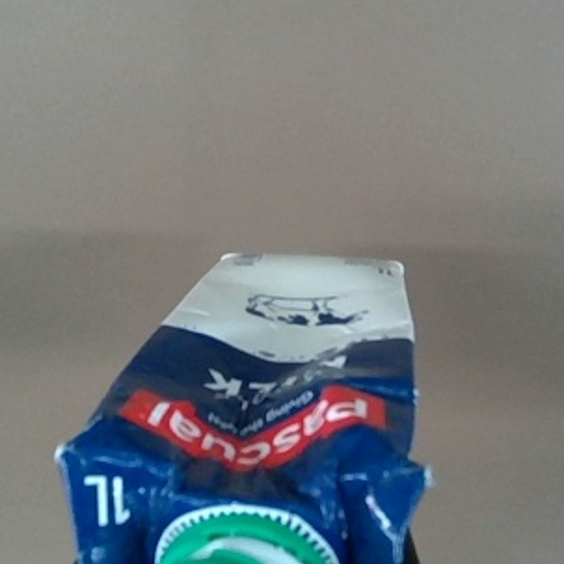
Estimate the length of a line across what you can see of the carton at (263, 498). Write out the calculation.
Real span ~ 5.3 cm
Edge pixels: (69, 498), (419, 498)
Apparent span = 419 - 69 = 350 px
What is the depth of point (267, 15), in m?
0.453
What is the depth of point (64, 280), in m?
0.504
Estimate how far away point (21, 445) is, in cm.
54.5
